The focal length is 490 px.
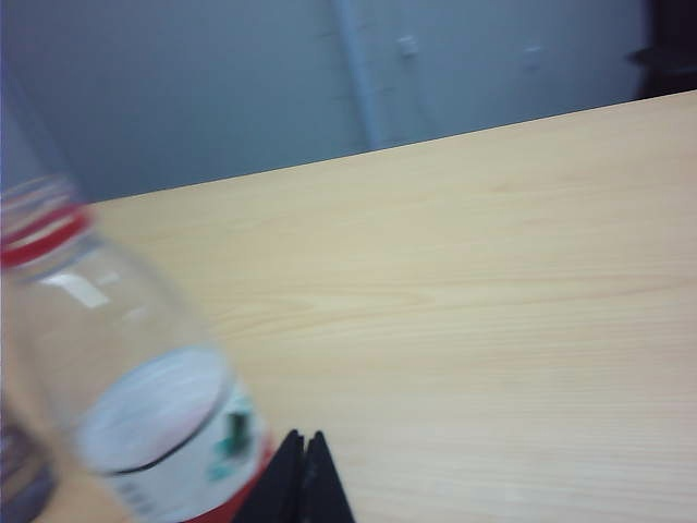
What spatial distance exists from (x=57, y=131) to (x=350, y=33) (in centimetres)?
147.3

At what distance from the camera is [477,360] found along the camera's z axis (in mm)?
350

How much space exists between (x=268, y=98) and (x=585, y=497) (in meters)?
1.95

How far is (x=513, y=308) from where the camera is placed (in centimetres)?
38.3

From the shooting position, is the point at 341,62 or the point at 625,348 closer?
the point at 625,348

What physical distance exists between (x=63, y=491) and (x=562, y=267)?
0.41 m

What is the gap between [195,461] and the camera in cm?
19.1

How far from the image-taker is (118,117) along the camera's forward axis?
2.18 m

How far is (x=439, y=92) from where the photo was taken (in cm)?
182.5

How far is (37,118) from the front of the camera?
2.30 meters

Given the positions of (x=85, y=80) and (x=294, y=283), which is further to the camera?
(x=85, y=80)

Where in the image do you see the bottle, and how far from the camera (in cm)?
(120, 381), 18.2 cm

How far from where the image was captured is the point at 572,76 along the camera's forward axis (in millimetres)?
1681

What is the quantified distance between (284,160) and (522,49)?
1018mm

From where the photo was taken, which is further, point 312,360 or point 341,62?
point 341,62

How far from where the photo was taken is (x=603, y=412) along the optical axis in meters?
0.29

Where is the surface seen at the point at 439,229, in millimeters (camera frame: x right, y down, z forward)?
(88, -32, 513)

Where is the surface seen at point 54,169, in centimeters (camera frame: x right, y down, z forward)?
(-141.6, -42.8, 235.1)
